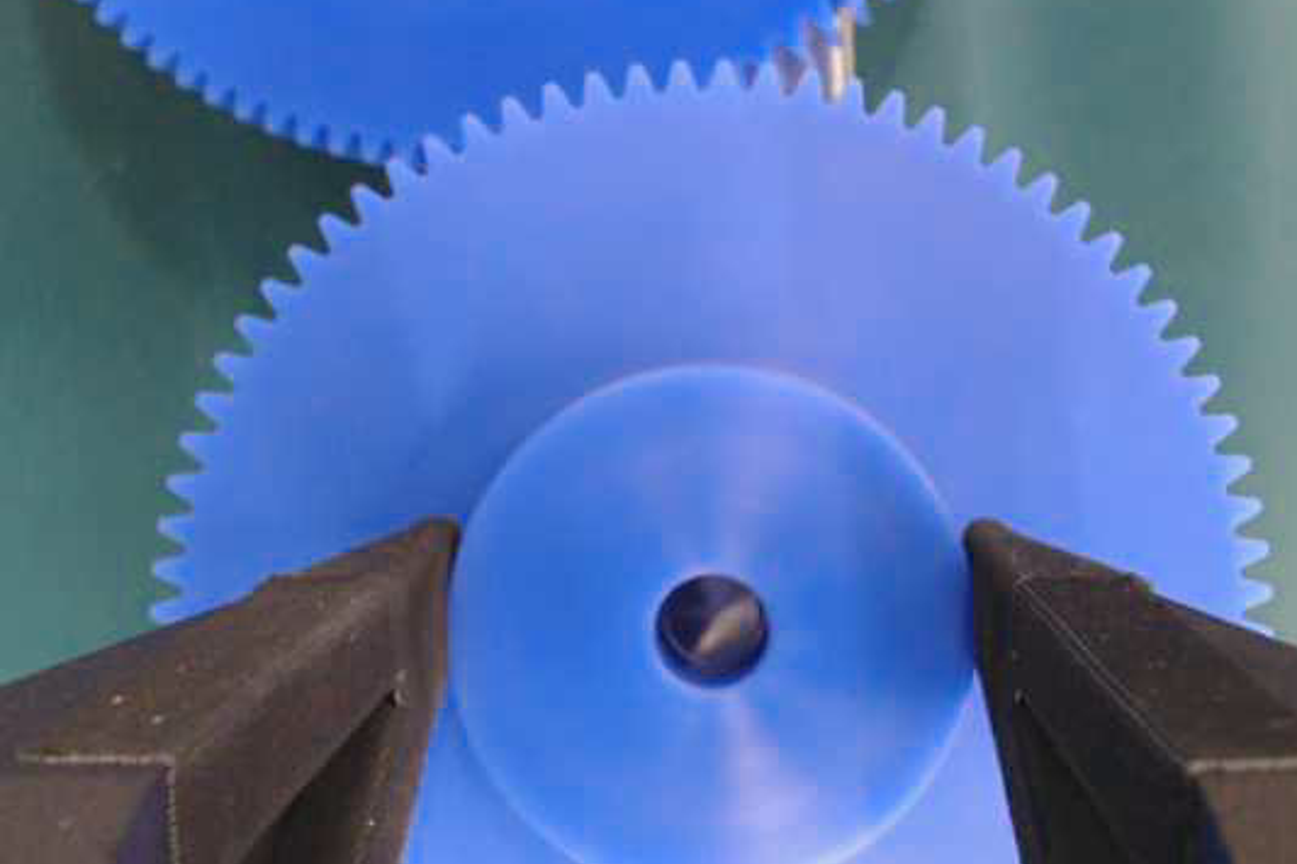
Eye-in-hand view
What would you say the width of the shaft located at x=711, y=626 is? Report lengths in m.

Probably around 0.011 metres.

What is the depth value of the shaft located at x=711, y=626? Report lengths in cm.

Somewhere near 15.6 centimetres.

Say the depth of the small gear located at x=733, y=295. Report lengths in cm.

Close to 16.4 centimetres.

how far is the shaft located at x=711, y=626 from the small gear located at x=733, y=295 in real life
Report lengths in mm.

I'd say 35 millimetres.

